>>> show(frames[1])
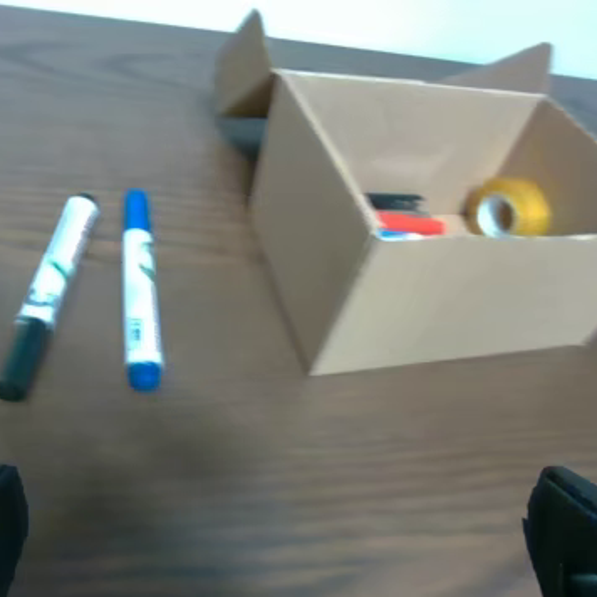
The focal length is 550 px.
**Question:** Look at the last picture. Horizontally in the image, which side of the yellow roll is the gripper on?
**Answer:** Left

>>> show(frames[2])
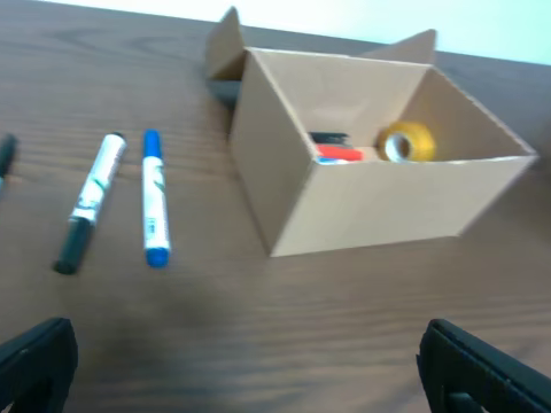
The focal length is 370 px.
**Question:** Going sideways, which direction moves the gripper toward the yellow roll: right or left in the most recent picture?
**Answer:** Right

